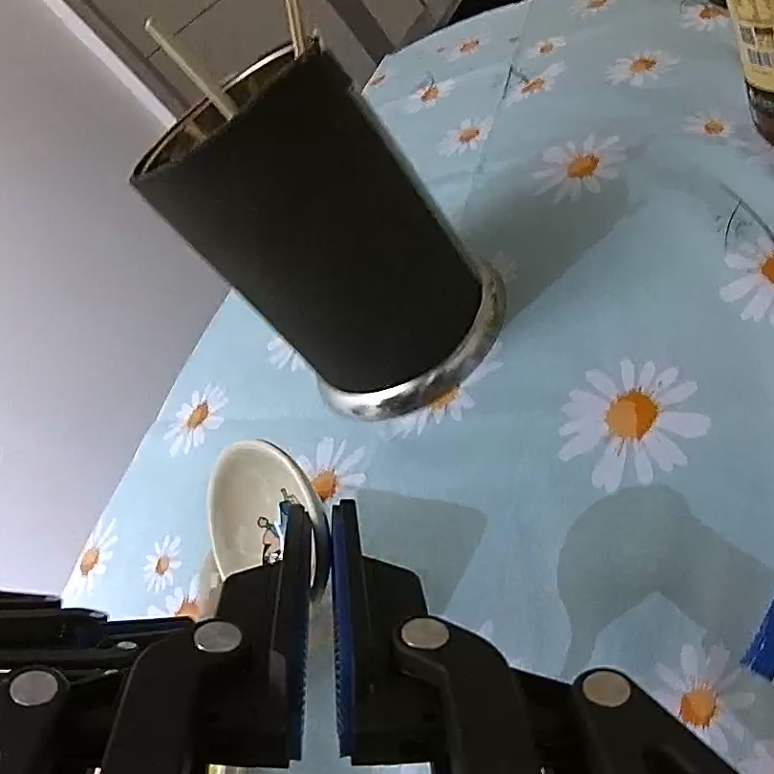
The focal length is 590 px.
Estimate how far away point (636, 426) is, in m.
0.203
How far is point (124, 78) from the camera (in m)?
1.512
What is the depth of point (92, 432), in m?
1.502
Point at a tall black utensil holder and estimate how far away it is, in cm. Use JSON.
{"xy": [292, 198], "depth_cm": 21.9}
